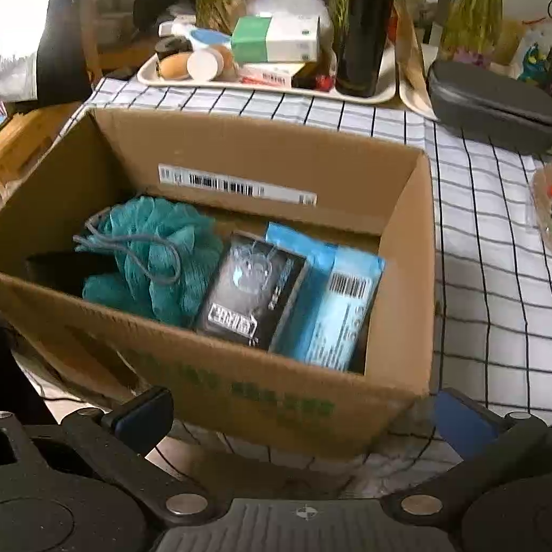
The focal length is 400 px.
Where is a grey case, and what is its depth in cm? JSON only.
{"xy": [511, 114], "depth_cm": 46.1}
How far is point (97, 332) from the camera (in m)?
0.181
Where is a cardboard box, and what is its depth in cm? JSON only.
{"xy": [357, 191], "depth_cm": 27.6}
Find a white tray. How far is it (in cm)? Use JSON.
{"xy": [386, 85], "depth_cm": 57.4}
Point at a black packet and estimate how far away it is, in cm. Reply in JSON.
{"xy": [247, 305], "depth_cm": 22.9}
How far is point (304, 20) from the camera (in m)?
0.523
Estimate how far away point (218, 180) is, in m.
0.291
